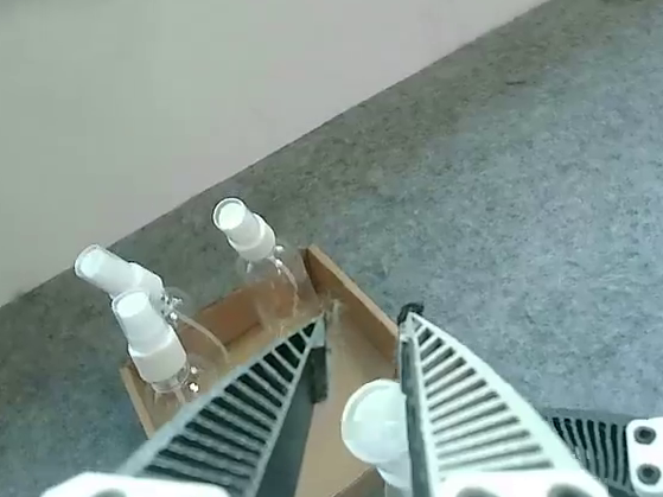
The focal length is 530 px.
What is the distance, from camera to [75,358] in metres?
0.414

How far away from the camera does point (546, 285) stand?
0.374 meters

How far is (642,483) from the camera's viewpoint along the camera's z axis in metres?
0.134

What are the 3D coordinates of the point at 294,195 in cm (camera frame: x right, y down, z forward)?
(-3.4, -4.9, 48.9)

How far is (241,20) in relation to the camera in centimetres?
44.7

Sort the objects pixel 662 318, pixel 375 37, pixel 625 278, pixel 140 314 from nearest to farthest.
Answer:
pixel 140 314, pixel 662 318, pixel 625 278, pixel 375 37

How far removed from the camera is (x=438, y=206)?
44.4 centimetres

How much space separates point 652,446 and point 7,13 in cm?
42.2

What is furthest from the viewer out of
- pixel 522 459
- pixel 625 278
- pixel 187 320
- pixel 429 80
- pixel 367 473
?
pixel 429 80

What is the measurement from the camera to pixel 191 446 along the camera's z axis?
9.1cm

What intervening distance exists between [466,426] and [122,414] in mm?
339

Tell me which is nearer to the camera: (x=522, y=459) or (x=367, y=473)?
(x=522, y=459)

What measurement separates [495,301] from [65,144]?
348 mm

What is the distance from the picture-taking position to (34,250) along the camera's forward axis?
460 mm

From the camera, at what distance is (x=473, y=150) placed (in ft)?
1.583

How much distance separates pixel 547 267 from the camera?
383 mm

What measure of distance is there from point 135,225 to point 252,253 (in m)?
0.248

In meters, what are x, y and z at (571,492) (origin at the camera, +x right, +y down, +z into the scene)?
(0.034, 0.034, 0.074)

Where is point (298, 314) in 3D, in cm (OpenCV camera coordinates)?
(-2.2, 4.4, 35.2)

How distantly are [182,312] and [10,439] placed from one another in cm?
17.9

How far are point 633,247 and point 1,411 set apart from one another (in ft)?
1.549

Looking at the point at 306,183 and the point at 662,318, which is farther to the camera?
the point at 306,183

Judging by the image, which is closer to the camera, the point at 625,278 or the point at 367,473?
the point at 367,473
